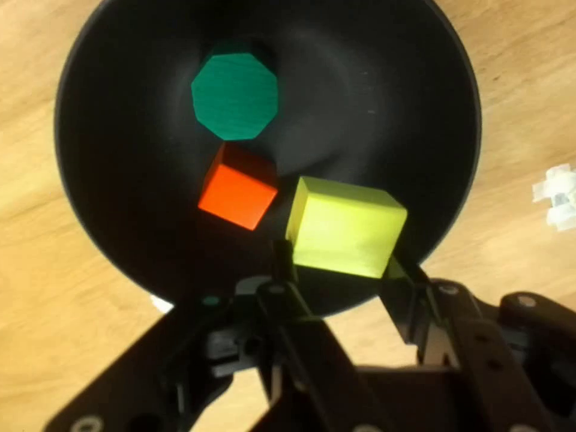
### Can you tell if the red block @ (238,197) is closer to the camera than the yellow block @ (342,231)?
no

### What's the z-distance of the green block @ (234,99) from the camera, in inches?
roughly 7.4 inches

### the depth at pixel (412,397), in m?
roughly 0.090 meters

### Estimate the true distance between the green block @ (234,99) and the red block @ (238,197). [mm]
roughly 52 millimeters

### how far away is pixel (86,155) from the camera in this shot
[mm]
roughly 187 millimeters

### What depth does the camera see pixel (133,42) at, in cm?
roughly 17.8 centimeters

